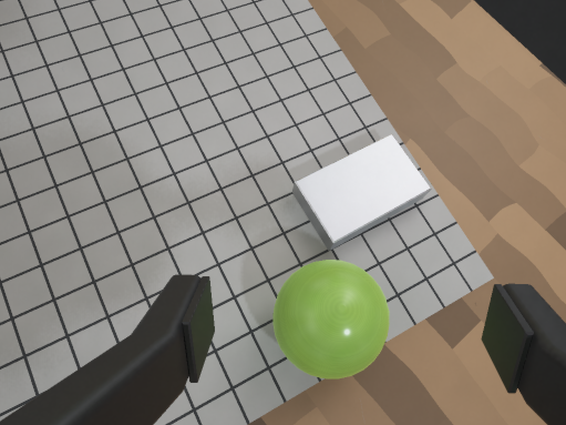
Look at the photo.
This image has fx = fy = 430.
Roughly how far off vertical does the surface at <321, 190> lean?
90°.
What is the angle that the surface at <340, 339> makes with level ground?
25°.
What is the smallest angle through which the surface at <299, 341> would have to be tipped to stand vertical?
39°.
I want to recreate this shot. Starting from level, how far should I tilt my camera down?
68°.
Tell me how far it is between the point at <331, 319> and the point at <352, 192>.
9cm.
